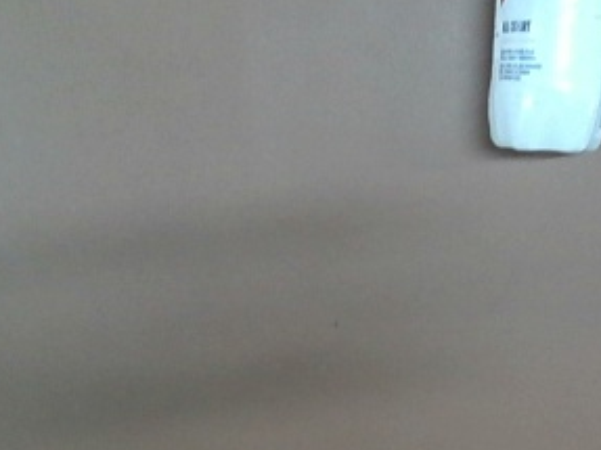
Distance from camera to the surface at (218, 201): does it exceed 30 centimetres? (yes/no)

yes

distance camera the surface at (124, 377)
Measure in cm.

Roughly 60.7 centimetres.

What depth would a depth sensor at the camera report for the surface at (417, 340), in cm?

That's 57.1 centimetres.

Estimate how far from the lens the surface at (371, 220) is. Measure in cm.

Looks like 56.4 centimetres.

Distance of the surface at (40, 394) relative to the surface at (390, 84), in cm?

approx 34.0 centimetres

